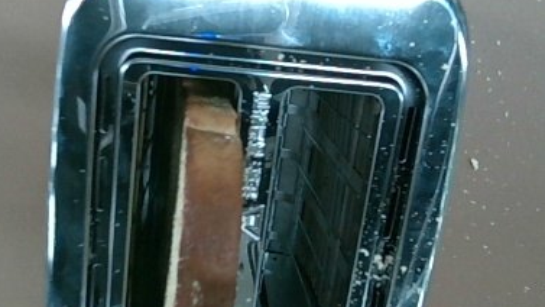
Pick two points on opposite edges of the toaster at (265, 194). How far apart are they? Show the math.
Real size ≈ 14.9 cm
Opposite edges: (51, 185), (444, 202)
Size in the image = √((444 - 51)² + (202 - 185)²) = 393 px
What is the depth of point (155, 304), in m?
0.230
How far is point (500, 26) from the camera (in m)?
0.371
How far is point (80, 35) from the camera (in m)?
0.197
